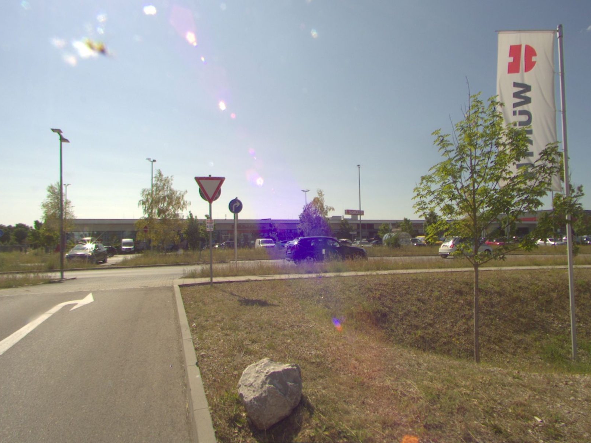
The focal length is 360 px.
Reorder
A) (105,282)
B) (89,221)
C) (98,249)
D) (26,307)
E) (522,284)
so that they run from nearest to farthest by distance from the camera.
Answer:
(26,307)
(522,284)
(105,282)
(98,249)
(89,221)

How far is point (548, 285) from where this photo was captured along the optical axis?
37.6ft

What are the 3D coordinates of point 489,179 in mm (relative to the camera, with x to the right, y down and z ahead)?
(4086, -842, 7672)

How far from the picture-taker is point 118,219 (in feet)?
228

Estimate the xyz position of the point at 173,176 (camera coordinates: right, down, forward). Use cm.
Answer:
(-1195, -425, 3554)

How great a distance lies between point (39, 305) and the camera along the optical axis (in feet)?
24.4

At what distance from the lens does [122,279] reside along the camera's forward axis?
1352cm

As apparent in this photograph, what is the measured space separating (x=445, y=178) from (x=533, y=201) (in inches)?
70.8

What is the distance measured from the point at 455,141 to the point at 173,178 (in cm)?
3184

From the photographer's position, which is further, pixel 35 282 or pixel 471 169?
pixel 35 282

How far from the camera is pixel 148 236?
33123 mm

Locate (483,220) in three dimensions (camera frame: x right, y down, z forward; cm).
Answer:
(374, -2, 727)

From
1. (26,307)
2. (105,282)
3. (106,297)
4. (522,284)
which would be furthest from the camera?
(105,282)

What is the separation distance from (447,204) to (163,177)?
31.9m

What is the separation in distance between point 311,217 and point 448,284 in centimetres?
2666

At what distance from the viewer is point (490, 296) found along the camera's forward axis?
10518mm

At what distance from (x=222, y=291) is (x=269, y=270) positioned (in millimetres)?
5191

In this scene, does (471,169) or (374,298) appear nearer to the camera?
(471,169)

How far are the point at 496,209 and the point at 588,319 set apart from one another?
6622 millimetres

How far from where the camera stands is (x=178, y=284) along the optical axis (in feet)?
34.1

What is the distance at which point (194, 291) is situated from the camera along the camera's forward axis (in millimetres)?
9238

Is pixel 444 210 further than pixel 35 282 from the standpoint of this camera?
No

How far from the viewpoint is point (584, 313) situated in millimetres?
10596
